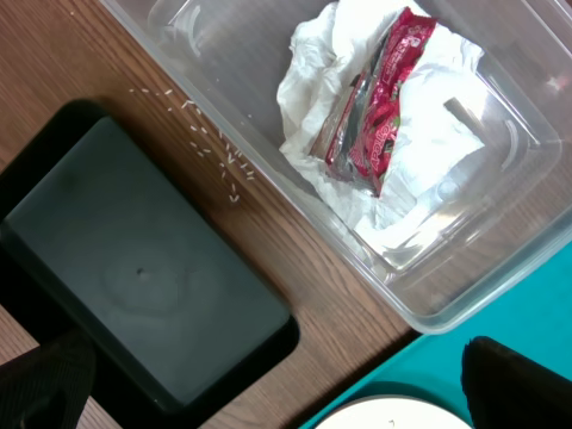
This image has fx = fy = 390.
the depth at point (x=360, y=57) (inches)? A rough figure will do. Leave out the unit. 11
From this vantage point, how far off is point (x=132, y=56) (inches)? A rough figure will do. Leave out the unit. 13
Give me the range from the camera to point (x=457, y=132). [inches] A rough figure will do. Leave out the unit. 12
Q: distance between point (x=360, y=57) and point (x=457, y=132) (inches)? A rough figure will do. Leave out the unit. 4
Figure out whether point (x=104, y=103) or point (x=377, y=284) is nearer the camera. point (x=377, y=284)
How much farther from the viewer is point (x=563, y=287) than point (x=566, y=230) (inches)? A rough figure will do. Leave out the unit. 4
